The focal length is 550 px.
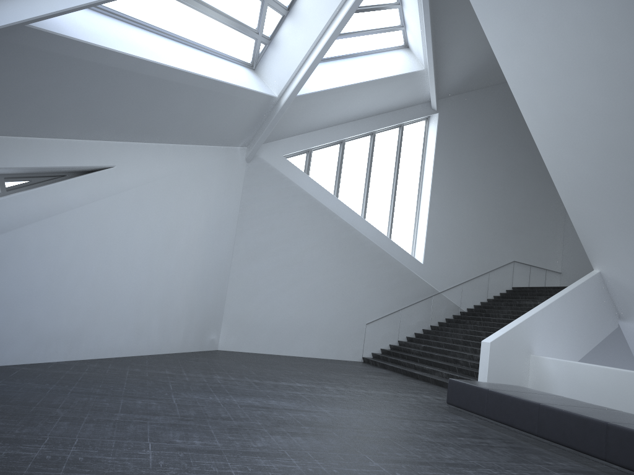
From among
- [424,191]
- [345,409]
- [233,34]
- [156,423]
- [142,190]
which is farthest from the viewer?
[424,191]

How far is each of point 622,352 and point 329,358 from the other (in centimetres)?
1183

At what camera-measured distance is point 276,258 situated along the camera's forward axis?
16.8 metres

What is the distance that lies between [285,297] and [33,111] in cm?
1003

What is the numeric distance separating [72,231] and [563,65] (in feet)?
32.9

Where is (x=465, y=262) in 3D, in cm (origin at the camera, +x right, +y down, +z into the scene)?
(580, 98, 2149)

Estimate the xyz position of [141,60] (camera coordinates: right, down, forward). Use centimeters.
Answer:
(-291, -293, 910)

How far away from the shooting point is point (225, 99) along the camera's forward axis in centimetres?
1259

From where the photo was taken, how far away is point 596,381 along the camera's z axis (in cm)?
1131

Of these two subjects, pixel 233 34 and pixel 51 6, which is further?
pixel 233 34

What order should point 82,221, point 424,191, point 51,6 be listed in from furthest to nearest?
point 424,191 > point 82,221 > point 51,6

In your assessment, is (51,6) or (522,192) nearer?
(51,6)

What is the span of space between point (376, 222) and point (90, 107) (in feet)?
40.5

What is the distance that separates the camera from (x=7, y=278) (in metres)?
8.11

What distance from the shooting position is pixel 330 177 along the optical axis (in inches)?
741

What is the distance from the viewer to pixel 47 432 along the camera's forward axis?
16.2 feet

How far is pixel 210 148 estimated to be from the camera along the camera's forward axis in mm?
14247

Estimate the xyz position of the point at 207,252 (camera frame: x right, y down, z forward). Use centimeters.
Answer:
(-289, 38, 1443)

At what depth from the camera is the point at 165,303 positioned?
1259 centimetres

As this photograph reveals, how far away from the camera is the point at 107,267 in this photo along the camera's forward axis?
10.4m

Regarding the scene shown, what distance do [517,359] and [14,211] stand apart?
1084 cm

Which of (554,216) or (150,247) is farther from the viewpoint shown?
(554,216)

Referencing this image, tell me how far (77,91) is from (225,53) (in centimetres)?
523
